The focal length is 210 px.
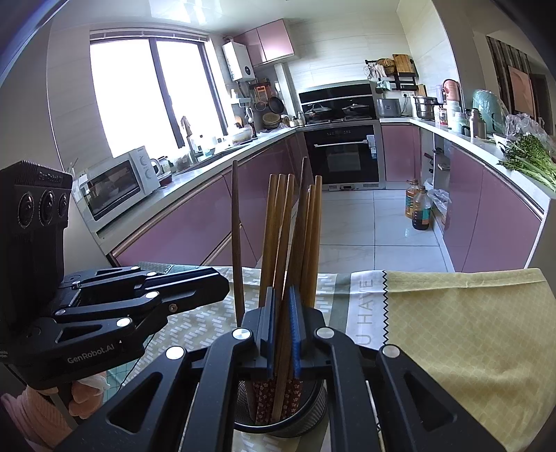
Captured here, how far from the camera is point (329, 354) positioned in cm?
6.8

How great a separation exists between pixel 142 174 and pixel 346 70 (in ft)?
7.884

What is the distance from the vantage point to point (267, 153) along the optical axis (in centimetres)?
154.8

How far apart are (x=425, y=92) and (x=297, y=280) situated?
2579mm

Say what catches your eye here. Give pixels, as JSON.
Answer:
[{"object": "dark chopstick", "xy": [295, 249]}]

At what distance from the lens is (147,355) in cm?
24.8

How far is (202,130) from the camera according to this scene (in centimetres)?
177.3

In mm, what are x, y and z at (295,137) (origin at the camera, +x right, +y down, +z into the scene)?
(172, -1086, 2060)

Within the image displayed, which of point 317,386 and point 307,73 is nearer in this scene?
point 317,386

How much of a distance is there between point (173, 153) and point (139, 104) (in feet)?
1.688

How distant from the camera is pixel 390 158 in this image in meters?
1.822

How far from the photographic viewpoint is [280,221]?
0.116 meters

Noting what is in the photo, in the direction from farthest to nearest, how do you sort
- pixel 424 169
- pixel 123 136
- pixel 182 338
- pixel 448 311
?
pixel 424 169
pixel 123 136
pixel 182 338
pixel 448 311

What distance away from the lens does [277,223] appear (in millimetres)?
117

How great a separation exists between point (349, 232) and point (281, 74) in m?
2.081

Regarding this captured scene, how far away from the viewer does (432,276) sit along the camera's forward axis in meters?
0.237

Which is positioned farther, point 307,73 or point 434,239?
point 307,73

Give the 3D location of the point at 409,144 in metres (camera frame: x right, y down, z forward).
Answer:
(1.264, -0.936, 1.643)
